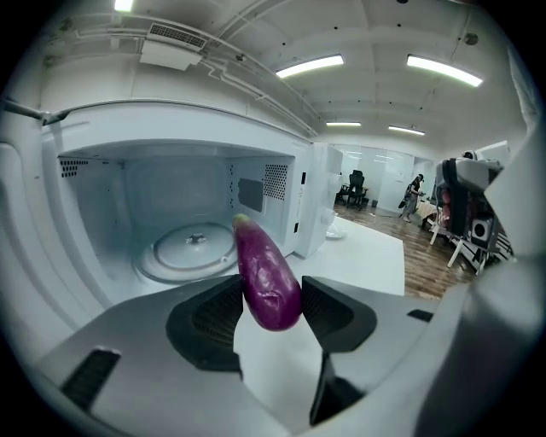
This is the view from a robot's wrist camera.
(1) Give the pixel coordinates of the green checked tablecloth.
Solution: no green checked tablecloth visible
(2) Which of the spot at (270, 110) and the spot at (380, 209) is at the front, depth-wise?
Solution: the spot at (270, 110)
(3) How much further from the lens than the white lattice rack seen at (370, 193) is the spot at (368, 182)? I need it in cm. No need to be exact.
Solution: white lattice rack not visible
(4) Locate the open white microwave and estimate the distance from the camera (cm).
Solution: (197, 128), 9 cm
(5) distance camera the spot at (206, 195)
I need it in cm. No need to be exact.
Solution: 36 cm
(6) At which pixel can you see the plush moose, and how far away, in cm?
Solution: not found
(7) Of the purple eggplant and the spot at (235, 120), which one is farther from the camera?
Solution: the spot at (235, 120)
